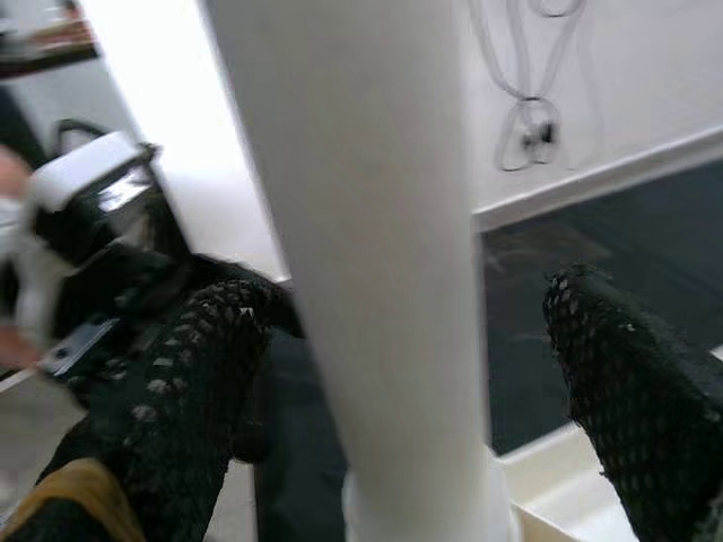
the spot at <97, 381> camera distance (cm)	18.0
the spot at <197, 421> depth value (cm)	6.8
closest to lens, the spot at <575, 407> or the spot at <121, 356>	spot at <575, 407>
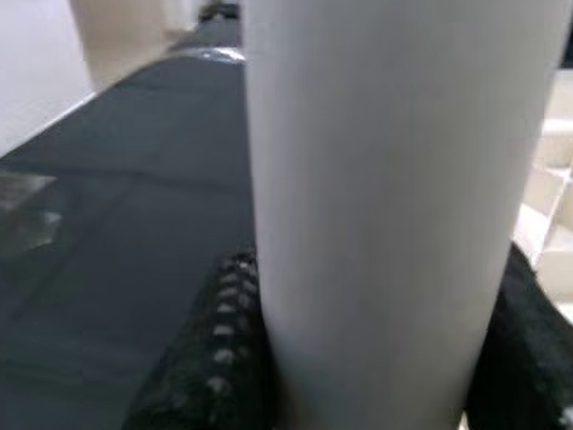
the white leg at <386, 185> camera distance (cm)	5.1
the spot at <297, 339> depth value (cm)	6.4
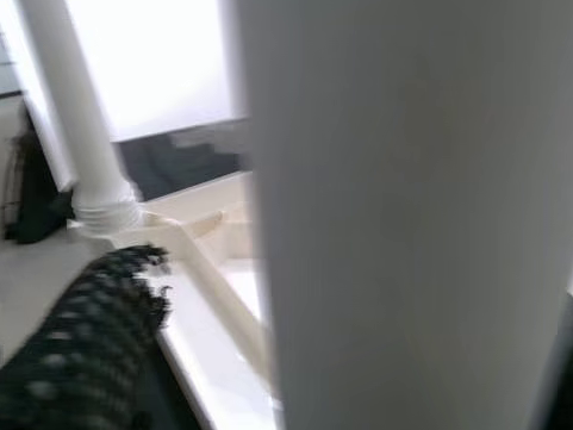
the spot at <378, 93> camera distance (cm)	4.3
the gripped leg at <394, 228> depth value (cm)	4.8
